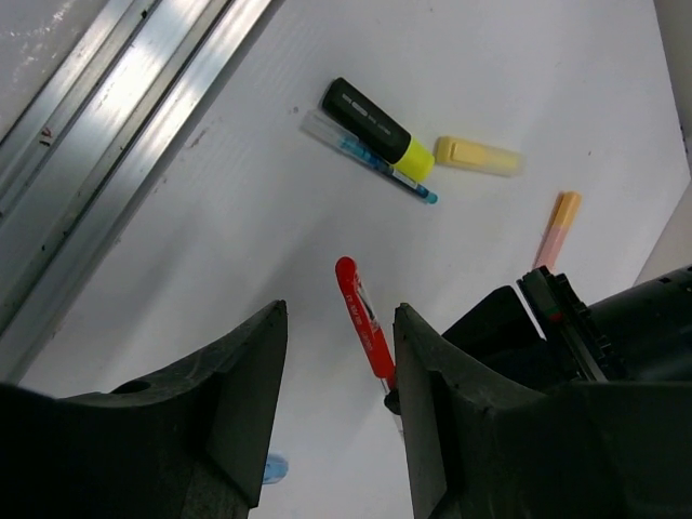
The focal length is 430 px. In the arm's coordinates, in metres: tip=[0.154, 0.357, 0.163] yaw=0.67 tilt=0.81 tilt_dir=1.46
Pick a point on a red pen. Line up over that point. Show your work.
Red pen: at (375, 351)
Going straight down, the gripper lands at: (203, 223)
Error right in the image ≈ 0.032 m
Error up in the image ≈ -0.037 m
Image right, in the arm's axes = (cos(yaw), sin(yaw)) = (cos(0.67), sin(0.67)) = (0.784, 0.621)
Image up, in the arm's axes = (-sin(yaw), cos(yaw)) = (-0.621, 0.784)
Move = error right * image right + error up * image up = 0.032 * (0.784, 0.621) + (-0.037) * (-0.621, 0.784) = (0.048, -0.009) m
Goal = tip + move = (0.154, 0.357) + (0.048, -0.009) = (0.202, 0.348) m
Distance to move = sqrt(0.048^2 + (-0.009)^2) = 0.049 m
Lined up before the move (within 0.02 m)? 0.049 >= 0.02, so no
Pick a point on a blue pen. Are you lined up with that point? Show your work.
Blue pen: at (316, 124)
Going straight down, the gripper lands at: (203, 223)
Error right in the image ≈ 0.083 m
Error up in the image ≈ 0.058 m
Image right, in the arm's axes = (cos(yaw), sin(yaw)) = (cos(0.67), sin(0.67)) = (0.784, 0.621)
Image up, in the arm's axes = (-sin(yaw), cos(yaw)) = (-0.621, 0.784)
Move = error right * image right + error up * image up = 0.083 * (0.784, 0.621) + 0.058 * (-0.621, 0.784) = (0.029, 0.097) m
Goal = tip + move = (0.154, 0.357) + (0.029, 0.097) = (0.183, 0.454) m
Distance to move = sqrt(0.029^2 + 0.097^2) = 0.101 m
Lined up (within 0.02 m)? 0.101 >= 0.02, so no
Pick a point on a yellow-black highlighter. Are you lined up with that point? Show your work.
Yellow-black highlighter: at (344, 103)
Going straight down, the gripper lands at: (203, 223)
Error right in the image ≈ 0.099 m
Error up in the image ≈ 0.072 m
Image right, in the arm's axes = (cos(yaw), sin(yaw)) = (cos(0.67), sin(0.67)) = (0.784, 0.621)
Image up, in the arm's axes = (-sin(yaw), cos(yaw)) = (-0.621, 0.784)
Move = error right * image right + error up * image up = 0.099 * (0.784, 0.621) + 0.072 * (-0.621, 0.784) = (0.033, 0.118) m
Goal = tip + move = (0.154, 0.357) + (0.033, 0.118) = (0.187, 0.475) m
Distance to move = sqrt(0.033^2 + 0.118^2) = 0.123 m
Lined up (within 0.02 m)? 0.123 >= 0.02, so no
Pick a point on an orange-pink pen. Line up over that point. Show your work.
Orange-pink pen: at (570, 200)
Going straight down, the gripper lands at: (203, 223)
Error right in the image ≈ 0.409 m
Error up in the image ≈ -0.029 m, after correcting for the viewing angle (in raw pixels, the point is above the landing spot)
Image right, in the arm's axes = (cos(yaw), sin(yaw)) = (cos(0.67), sin(0.67)) = (0.784, 0.621)
Image up, in the arm's axes = (-sin(yaw), cos(yaw)) = (-0.621, 0.784)
Move = error right * image right + error up * image up = 0.409 * (0.784, 0.621) + (-0.029) * (-0.621, 0.784) = (0.339, 0.231) m
Goal = tip + move = (0.154, 0.357) + (0.339, 0.231) = (0.493, 0.588) m
Distance to move = sqrt(0.339^2 + 0.231^2) = 0.410 m
Lined up before the move (within 0.02 m)? 0.410 >= 0.02, so no
